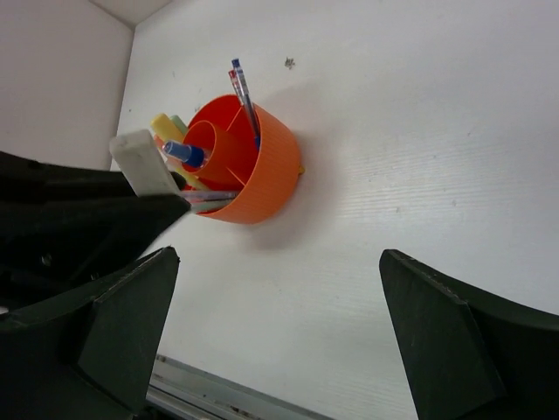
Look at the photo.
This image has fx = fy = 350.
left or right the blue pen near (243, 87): Left
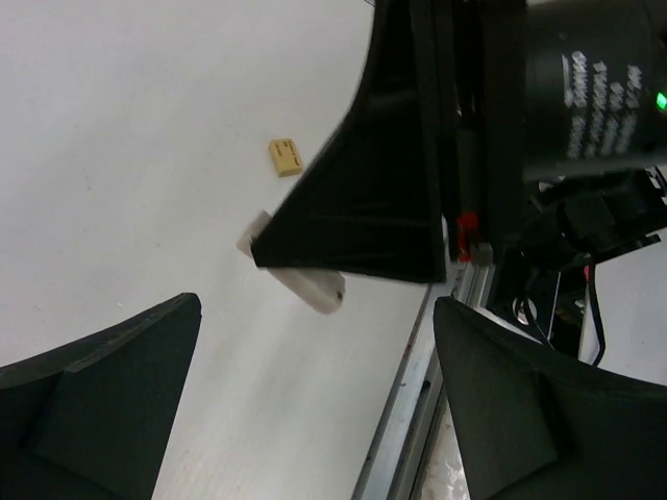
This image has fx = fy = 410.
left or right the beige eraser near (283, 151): Left
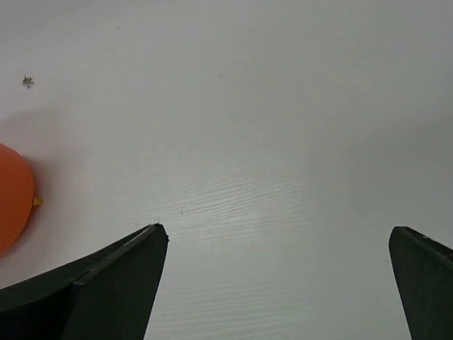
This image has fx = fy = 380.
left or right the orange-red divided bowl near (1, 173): Left
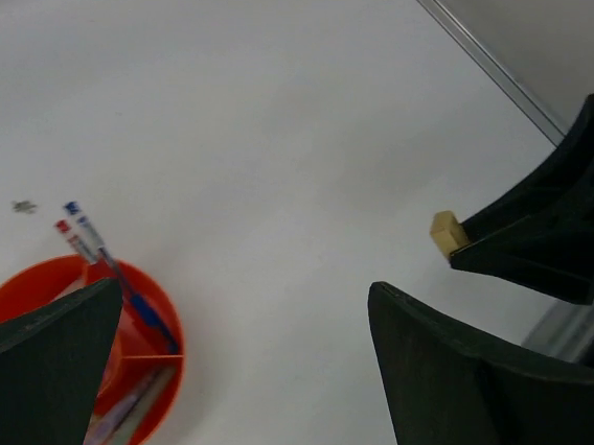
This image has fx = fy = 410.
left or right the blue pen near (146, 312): Left
